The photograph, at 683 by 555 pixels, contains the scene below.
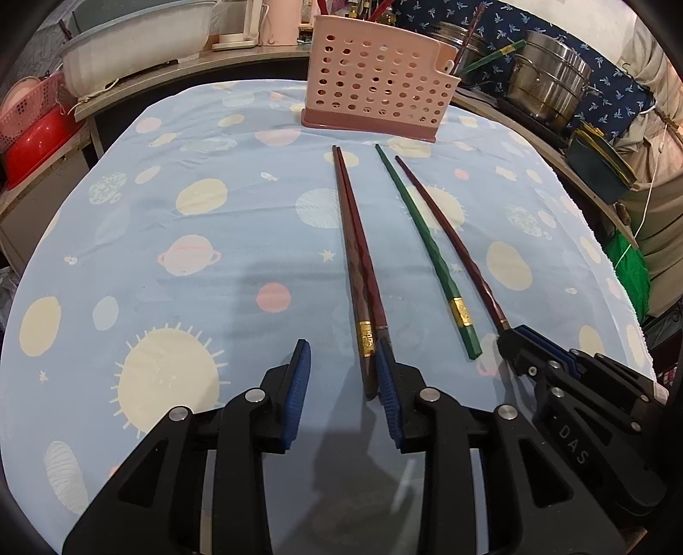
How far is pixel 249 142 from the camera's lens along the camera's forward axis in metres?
0.24

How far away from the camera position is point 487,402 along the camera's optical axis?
122mm

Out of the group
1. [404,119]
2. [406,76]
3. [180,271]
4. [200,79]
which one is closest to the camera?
[180,271]

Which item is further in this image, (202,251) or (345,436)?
(202,251)

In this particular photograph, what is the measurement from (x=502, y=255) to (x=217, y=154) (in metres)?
0.28

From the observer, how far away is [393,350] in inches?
5.36

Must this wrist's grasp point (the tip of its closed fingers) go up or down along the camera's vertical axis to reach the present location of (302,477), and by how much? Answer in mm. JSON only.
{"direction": "down", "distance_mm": 54}

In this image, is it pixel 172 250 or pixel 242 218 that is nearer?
pixel 172 250

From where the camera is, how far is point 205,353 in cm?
11.8

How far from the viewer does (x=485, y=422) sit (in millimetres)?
67

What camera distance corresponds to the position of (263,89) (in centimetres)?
32.7

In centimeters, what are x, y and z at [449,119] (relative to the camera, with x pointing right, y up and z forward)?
(19.1, 27.9, 37.7)

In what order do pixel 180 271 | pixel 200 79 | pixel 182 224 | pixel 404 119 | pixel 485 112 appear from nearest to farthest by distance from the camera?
pixel 180 271 → pixel 182 224 → pixel 404 119 → pixel 200 79 → pixel 485 112

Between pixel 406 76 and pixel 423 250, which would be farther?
pixel 406 76

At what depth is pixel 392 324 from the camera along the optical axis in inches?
5.71

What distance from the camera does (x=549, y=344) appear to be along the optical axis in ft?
0.39

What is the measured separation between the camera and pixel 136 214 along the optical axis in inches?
6.53

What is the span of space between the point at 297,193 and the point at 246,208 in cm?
4.3

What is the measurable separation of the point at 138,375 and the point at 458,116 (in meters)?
0.57

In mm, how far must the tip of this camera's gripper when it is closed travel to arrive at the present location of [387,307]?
38

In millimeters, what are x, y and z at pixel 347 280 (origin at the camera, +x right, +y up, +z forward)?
(3, -2, 159)

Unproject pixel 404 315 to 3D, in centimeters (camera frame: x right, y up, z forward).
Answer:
(3.6, -2.2, 15.0)

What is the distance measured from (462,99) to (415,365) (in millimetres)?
744

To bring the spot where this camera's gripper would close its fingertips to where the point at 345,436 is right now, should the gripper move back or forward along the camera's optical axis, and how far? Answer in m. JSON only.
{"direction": "back", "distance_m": 0.025}

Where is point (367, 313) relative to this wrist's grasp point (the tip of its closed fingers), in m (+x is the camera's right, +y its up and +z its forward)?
(0.014, 0.015, 0.014)

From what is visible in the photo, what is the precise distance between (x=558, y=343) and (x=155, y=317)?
11.14 inches

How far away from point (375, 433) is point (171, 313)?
0.13 m
